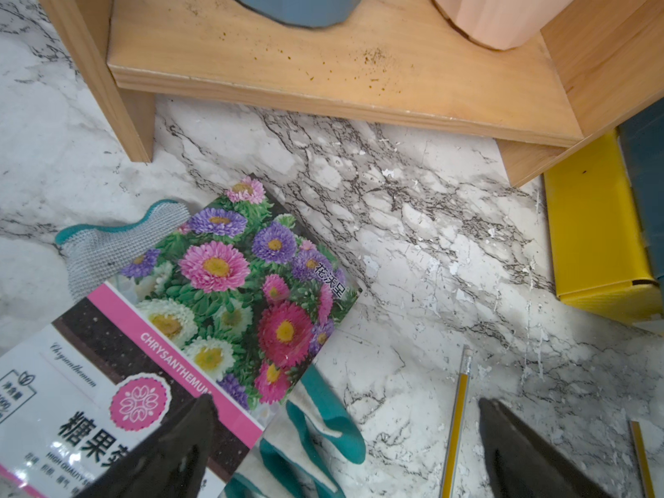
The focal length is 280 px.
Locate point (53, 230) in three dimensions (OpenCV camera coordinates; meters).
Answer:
(-0.162, -0.010, 0.171)

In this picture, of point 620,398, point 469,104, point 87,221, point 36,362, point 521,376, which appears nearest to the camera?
point 36,362

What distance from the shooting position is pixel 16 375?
125mm

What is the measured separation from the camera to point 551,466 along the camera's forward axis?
2.39 inches

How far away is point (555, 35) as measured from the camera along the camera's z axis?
254 millimetres

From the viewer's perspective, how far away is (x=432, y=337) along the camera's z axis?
0.217 meters

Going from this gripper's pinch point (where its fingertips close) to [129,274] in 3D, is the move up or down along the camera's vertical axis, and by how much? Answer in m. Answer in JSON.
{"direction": "up", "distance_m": 0.040}

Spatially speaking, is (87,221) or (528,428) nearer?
(528,428)

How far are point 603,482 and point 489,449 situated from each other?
0.256 m

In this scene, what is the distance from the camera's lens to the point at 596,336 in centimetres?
26.8

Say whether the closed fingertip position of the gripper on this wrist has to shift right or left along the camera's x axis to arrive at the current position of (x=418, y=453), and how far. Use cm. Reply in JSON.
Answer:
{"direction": "right", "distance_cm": 5.6}

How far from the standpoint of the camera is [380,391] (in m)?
0.193

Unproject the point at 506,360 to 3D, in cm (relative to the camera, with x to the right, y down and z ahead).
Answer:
(14.8, 8.8, 22.9)

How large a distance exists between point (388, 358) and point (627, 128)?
289 mm

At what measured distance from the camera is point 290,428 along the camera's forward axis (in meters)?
0.157

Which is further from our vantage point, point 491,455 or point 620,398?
point 620,398

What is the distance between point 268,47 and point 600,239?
0.985 ft

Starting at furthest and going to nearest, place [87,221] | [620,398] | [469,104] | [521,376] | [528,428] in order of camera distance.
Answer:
1. [620,398]
2. [521,376]
3. [469,104]
4. [87,221]
5. [528,428]

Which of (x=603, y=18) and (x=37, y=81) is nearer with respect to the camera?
(x=37, y=81)

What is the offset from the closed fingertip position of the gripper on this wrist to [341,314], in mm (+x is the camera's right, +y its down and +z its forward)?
(3, -10, 96)

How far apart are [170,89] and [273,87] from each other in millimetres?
51

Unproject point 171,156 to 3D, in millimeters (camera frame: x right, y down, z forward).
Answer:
(-113, -61, 204)

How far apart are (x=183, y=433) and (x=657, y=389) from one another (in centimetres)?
42.7

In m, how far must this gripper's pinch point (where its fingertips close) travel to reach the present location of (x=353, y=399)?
0.103

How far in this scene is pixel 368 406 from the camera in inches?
7.39

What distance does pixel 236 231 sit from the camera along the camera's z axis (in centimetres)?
18.2

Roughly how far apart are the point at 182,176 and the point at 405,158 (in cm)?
19.1
